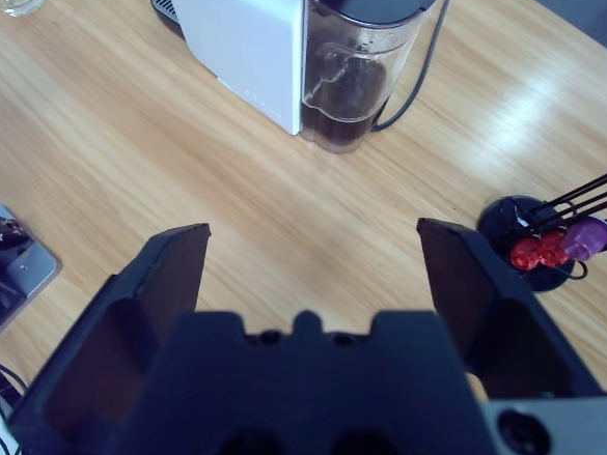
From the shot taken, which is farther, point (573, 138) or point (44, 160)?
point (573, 138)

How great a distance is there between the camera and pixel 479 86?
0.41m

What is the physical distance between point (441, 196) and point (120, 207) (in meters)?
0.36

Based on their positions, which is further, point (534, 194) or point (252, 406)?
point (534, 194)

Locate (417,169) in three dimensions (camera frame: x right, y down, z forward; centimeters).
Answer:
(13.7, -7.0, 37.1)

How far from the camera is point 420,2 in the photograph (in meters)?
0.22

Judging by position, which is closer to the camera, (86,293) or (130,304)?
(130,304)

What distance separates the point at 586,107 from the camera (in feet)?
1.34

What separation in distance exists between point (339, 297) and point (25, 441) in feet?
0.95

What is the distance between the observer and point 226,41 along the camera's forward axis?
318 millimetres

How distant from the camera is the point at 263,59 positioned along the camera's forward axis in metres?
0.30

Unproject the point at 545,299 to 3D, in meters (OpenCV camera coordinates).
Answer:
(0.266, 0.079, 0.331)

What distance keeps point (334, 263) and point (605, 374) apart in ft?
1.02

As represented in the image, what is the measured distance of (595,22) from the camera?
1.50 m

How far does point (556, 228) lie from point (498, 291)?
0.27m

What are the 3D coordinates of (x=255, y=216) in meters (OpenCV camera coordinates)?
(-0.053, -0.013, 0.345)

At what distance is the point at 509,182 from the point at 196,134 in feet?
1.25

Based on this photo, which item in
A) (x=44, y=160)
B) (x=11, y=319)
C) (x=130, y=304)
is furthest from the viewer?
(x=44, y=160)

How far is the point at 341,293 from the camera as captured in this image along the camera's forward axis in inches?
12.73

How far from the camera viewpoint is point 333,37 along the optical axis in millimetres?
230

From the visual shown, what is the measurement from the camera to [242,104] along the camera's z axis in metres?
0.39

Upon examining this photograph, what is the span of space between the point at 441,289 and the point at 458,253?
1.7 cm

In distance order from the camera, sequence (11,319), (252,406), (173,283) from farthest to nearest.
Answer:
(11,319) > (173,283) > (252,406)
